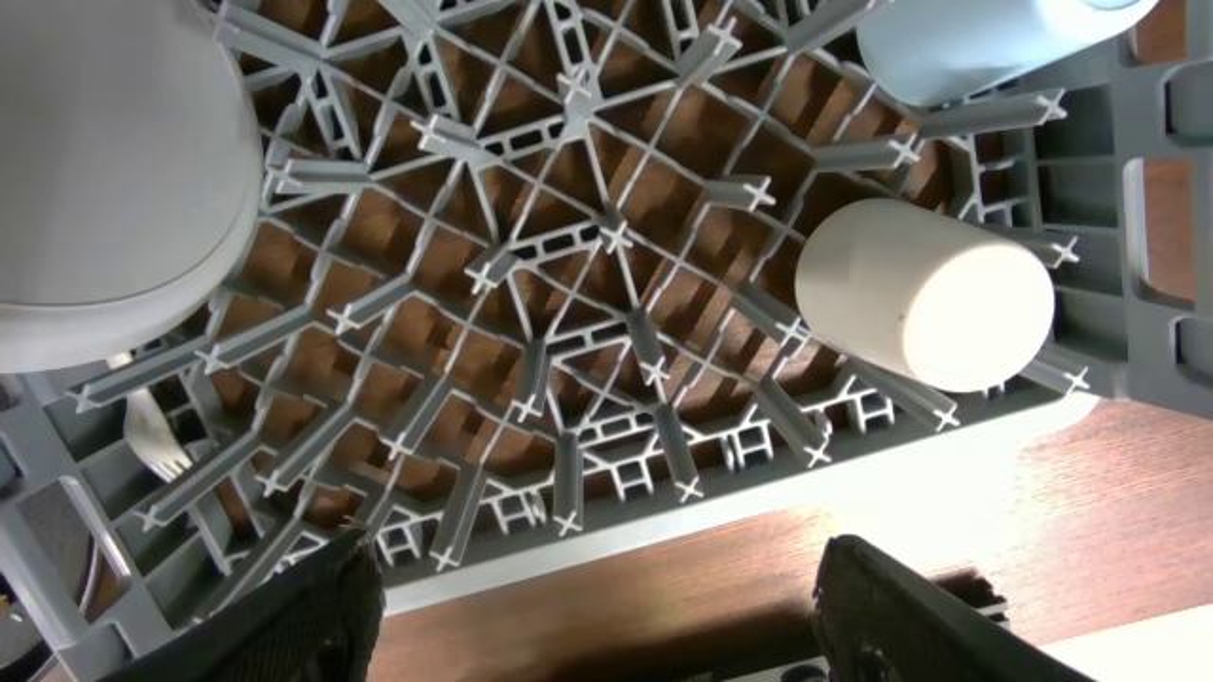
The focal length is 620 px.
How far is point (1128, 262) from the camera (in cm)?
26.2
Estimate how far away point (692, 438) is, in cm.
32.7
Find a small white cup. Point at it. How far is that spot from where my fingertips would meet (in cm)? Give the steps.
Where the fingertips would meet: pixel (599, 565), depth ≈ 9.5 cm
Small white cup: pixel (923, 292), depth ≈ 21.6 cm
Forward = object depth − fingertip depth = 21.6 − 9.5 = 12.1 cm
Right of the fingertips ≈ 11.4 cm
Down from the fingertips ≈ -5.1 cm
Straight-line distance = √(forward² + right² + down²) = √(12.1² + 11.4² + (-5.1)²) = 17.4 cm
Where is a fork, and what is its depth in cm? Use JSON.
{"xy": [148, 436], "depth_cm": 30.1}
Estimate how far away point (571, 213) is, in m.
0.301
